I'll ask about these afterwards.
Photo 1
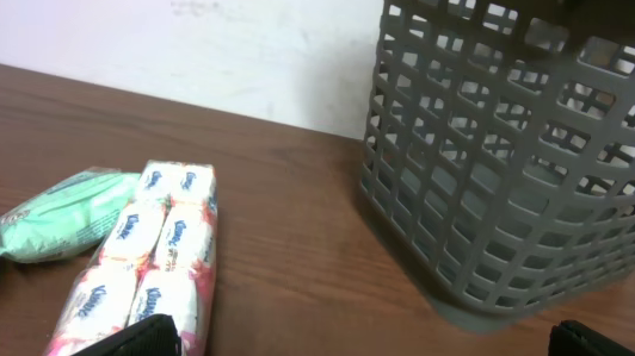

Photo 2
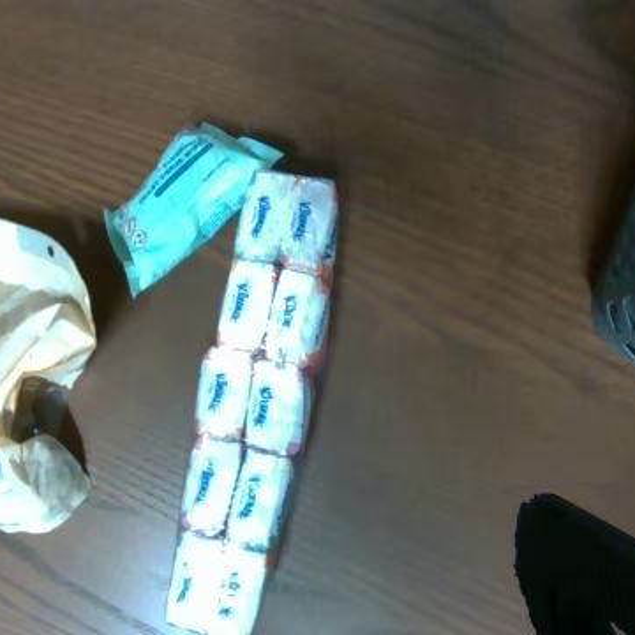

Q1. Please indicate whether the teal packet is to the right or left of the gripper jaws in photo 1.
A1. left

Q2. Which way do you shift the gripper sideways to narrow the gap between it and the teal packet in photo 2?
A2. left

